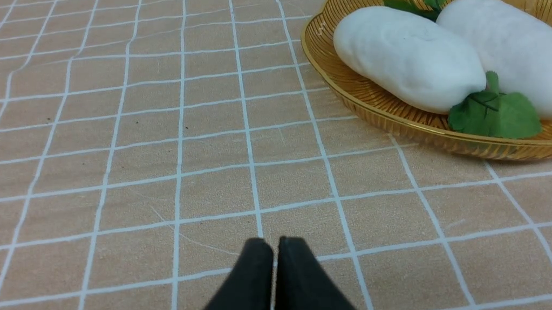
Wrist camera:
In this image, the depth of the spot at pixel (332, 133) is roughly 330 millimeters.
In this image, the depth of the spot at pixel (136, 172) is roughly 313 millimeters.
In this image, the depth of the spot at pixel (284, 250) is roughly 107 millimeters.
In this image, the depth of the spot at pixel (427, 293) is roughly 237 millimeters.
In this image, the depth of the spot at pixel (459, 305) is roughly 232 millimeters.
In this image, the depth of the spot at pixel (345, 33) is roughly 356 millimeters.
